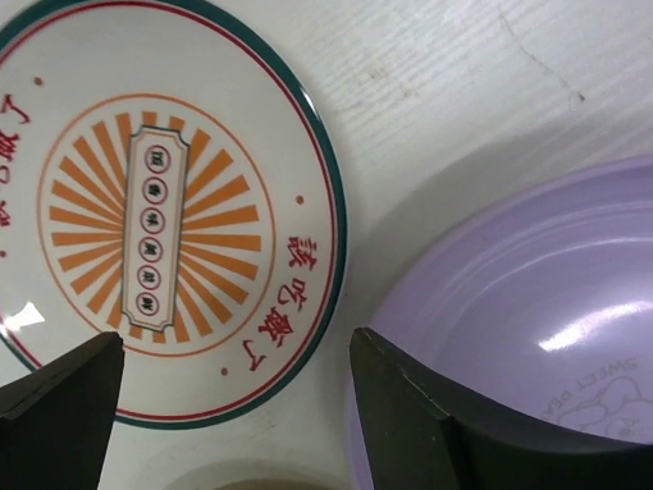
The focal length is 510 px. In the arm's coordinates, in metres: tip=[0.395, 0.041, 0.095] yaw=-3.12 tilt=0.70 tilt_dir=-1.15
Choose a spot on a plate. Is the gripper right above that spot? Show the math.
Plate: at (144, 186)
Spot straight below the gripper: (285, 292)
Gap right in the picture ~ -0.059 m
Gap up in the picture ~ 0.041 m
Picture right, in the arm's axes = (cos(yaw), sin(yaw)) = (cos(-3.12), sin(-3.12)) = (-1.000, -0.022)
Picture up, in the arm's axes = (-sin(yaw), cos(yaw)) = (0.022, -1.000)
Move = gap right * picture right + gap up * picture up = -0.059 * (-1.000, -0.022) + 0.041 * (0.022, -1.000) = (0.060, -0.040) m
Goal = tip + move = (0.395, 0.041) + (0.060, -0.040) = (0.455, 0.001) m
Distance to move = sqrt(0.060**2 + (-0.040)**2) = 0.072 m
Lined up (within 0.02 m)? 0.072 >= 0.02, so no
